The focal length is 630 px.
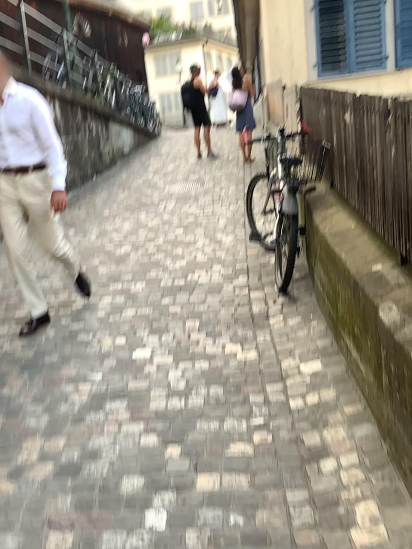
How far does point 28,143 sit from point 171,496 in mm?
2380

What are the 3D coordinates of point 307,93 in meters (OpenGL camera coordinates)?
(0.76, 1.35, -4.77)

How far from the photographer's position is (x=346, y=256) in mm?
2942

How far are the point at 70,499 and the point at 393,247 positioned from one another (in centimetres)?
160

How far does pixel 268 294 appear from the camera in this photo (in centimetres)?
431

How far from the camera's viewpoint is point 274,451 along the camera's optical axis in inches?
99.8

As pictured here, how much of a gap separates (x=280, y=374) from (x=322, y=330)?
1.85 ft

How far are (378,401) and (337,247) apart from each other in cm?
96

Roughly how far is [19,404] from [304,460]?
4.74ft

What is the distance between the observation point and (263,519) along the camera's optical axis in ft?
7.07

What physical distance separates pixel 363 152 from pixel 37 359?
209 cm

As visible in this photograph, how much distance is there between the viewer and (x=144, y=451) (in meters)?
2.61

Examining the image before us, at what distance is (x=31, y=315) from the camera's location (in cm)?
407

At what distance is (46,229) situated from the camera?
3.99m

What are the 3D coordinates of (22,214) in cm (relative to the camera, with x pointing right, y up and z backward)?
(-115, 37, -397)

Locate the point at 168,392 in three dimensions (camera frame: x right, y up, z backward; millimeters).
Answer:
(-187, -581, -3111)

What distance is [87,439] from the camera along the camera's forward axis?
2.73 metres

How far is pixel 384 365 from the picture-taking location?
219 cm
